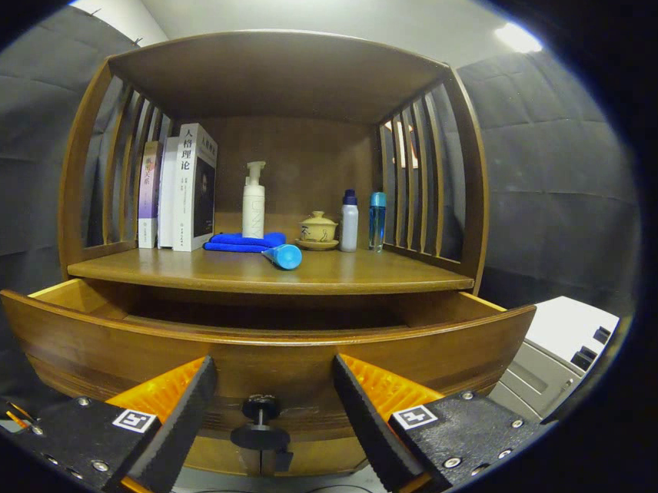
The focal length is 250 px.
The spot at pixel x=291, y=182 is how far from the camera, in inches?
22.7 in.
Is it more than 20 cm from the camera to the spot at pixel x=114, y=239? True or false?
True.
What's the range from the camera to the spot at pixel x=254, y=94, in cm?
41.4 cm.
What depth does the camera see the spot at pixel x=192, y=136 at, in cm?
35.3 cm.
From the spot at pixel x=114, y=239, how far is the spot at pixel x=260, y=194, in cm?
29.1 cm.
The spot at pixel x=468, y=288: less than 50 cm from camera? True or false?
True.
